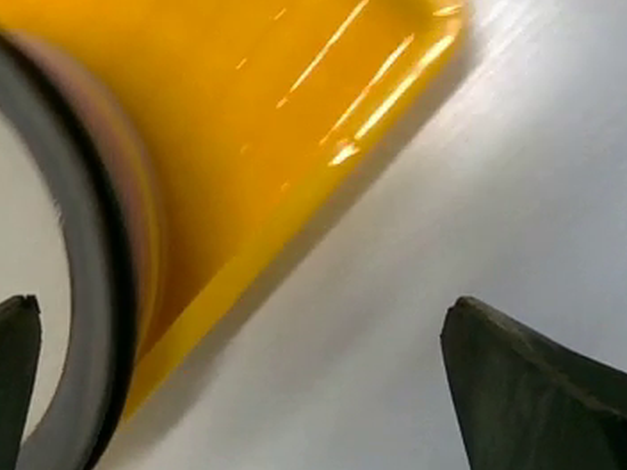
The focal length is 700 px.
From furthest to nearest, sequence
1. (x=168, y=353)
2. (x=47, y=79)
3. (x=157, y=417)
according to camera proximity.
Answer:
1. (x=157, y=417)
2. (x=168, y=353)
3. (x=47, y=79)

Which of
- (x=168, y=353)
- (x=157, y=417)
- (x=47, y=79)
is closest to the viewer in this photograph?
(x=47, y=79)

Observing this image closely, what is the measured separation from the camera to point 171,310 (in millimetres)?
331

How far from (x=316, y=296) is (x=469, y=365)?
18.0 centimetres

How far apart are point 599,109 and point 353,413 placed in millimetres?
164

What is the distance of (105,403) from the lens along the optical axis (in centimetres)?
23.9

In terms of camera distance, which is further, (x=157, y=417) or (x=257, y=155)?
(x=157, y=417)

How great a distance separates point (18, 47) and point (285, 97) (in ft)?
0.38

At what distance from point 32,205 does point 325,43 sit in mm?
136

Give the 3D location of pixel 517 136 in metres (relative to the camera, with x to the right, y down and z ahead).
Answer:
(0.080, -0.039, 0.284)

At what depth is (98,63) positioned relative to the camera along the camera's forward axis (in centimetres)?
32.1

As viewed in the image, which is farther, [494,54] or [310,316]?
[310,316]

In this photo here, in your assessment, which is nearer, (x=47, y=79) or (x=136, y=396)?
(x=47, y=79)

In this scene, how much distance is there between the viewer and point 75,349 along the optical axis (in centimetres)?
24.1

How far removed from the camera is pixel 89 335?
9.29 inches

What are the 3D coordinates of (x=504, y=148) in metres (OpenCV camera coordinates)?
(0.076, -0.035, 0.286)

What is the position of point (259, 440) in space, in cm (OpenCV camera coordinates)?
(-2.6, 9.7, 33.4)

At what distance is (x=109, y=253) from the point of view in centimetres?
22.8

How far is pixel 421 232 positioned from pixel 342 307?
48 mm

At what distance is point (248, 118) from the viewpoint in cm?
30.8

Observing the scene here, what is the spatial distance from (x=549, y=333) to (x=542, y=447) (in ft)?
0.66

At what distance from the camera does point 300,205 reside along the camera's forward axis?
24.8cm

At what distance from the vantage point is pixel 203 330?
26.6 cm
